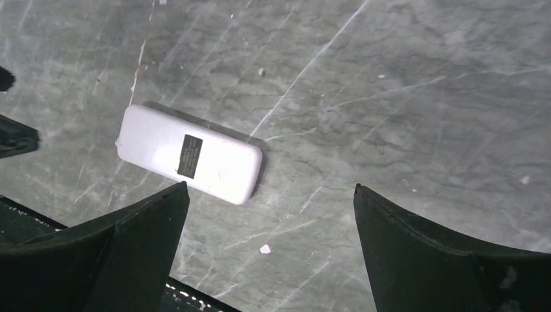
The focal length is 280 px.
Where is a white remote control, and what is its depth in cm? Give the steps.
Pixel: (190, 154)
Endpoints: (121, 128), (256, 179)
Apparent size = √((256 - 121)² + (179 - 128)²) = 144 px
Actual size ≈ 13.4 cm
Depth = focal length · actual size / apparent size = 280 · 13.4 / 144 = 26.1 cm
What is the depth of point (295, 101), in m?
0.239
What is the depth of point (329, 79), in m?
0.232
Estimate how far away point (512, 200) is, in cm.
21.7
